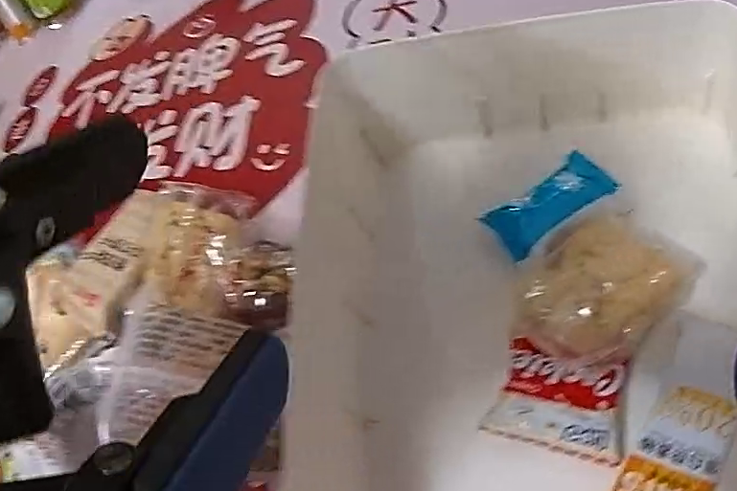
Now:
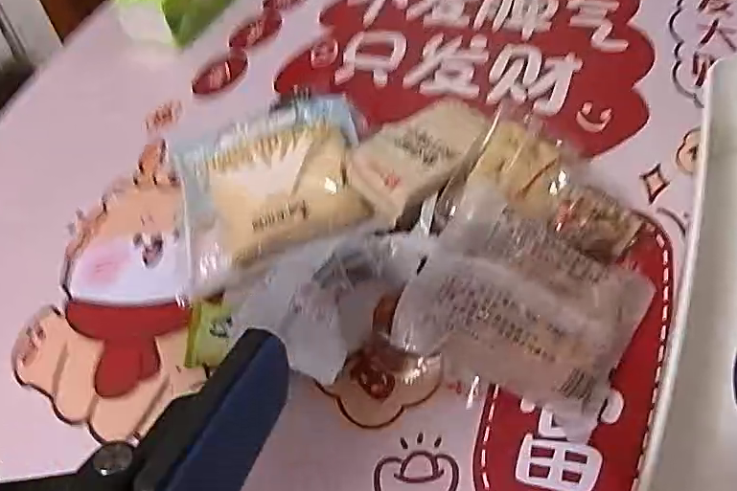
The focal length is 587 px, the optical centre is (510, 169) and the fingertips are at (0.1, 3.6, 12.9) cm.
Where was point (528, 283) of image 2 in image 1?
[181, 377]
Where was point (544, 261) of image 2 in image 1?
[194, 348]
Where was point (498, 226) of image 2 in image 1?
[145, 327]
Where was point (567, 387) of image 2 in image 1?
[264, 462]
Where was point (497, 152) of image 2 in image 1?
[161, 240]
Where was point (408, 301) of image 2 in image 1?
[99, 422]
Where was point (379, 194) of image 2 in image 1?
[84, 316]
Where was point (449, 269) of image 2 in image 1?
[119, 383]
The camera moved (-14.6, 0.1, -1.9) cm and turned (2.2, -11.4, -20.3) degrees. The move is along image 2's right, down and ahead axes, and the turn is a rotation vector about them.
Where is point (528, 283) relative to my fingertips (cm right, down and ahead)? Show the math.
Match in image 1: (181, 377)
Lens distortion: too large to triangulate
Estimated depth ≈ 28.6 cm
Right of the camera = (x − centre x) × depth / focal length = (528 − 510) × 28.6 / 587 = 0.9 cm
Down from the camera = (y − centre y) × depth / focal length = (283 − 169) × 28.6 / 587 = 5.6 cm
Offset = (right, down, depth) − fingertips = (0.9, 5.6, 28.6) − (0.1, 3.6, 12.9) = (0.8, 2.0, 15.7) cm
If I closed now, would that point be between the fingertips? no
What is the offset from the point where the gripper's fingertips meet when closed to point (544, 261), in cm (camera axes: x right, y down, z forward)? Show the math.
Match in image 1: (194, 348)
Lens distortion: too large to triangulate
Estimated depth ≈ 29.6 cm
Right of the camera = (x − centre x) × depth / focal length = (544 − 510) × 29.6 / 587 = 1.7 cm
Down from the camera = (y − centre y) × depth / focal length = (261 − 169) × 29.6 / 587 = 4.6 cm
Offset = (right, down, depth) − fingertips = (1.7, 4.6, 29.6) − (0.1, 3.6, 12.9) = (1.6, 1.0, 16.7) cm
If I closed now, would that point be between the fingertips? no
